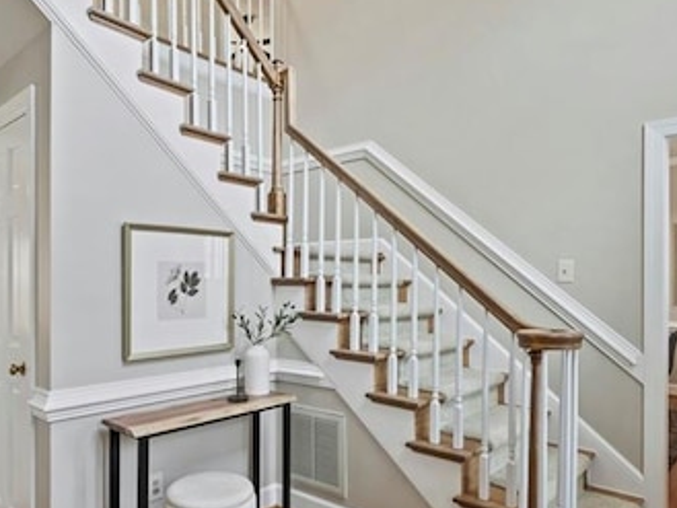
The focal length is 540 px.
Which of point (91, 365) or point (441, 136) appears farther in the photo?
point (441, 136)

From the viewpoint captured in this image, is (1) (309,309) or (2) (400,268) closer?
(1) (309,309)

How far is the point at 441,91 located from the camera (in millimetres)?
3774

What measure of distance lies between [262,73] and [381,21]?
46.9 inches

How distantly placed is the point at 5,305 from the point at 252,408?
1325 mm

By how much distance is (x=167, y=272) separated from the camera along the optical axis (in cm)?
255

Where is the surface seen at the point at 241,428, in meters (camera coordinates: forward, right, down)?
(2.89, -0.54, 0.96)

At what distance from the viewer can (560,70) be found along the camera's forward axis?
10.9 feet

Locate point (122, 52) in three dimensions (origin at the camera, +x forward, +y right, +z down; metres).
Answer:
(2.46, -1.00, -0.92)

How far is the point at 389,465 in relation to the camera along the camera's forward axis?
104 inches

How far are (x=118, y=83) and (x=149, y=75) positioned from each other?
0.16 m

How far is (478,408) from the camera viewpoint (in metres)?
2.94

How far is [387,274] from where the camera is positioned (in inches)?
144

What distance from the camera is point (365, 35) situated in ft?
13.8

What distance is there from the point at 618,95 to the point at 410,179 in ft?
4.23

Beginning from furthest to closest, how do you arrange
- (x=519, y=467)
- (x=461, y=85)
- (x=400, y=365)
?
1. (x=461, y=85)
2. (x=400, y=365)
3. (x=519, y=467)

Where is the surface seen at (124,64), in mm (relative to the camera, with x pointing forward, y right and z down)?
(2460, -988, -860)

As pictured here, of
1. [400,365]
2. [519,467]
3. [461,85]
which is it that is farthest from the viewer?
[461,85]

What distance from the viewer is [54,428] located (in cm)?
214

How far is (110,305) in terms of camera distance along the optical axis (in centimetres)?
234

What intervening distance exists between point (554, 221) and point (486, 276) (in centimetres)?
50

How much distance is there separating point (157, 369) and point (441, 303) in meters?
1.95
